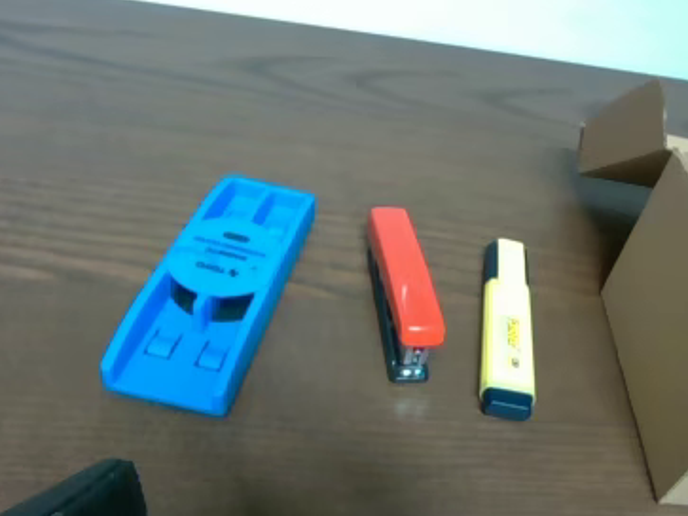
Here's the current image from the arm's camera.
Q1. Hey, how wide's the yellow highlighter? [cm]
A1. approximately 2.4 cm

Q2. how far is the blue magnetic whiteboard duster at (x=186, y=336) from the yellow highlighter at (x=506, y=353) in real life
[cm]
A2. approximately 14.7 cm

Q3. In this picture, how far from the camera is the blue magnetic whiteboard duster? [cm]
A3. approximately 27.1 cm

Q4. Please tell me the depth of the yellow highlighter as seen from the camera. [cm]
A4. approximately 29.6 cm

